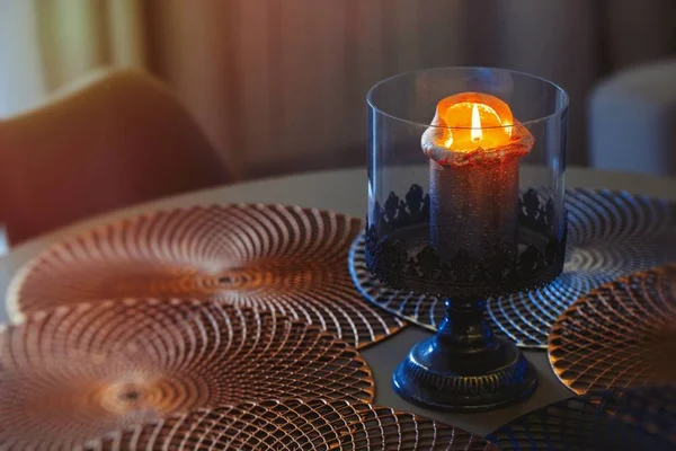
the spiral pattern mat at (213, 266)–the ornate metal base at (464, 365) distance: 34 centimetres.
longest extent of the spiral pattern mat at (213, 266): 36 centimetres.
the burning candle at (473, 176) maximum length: 13 centimetres.
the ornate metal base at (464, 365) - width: 11 centimetres.
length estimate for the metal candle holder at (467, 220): 27 centimetres.
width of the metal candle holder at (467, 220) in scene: 16 centimetres.
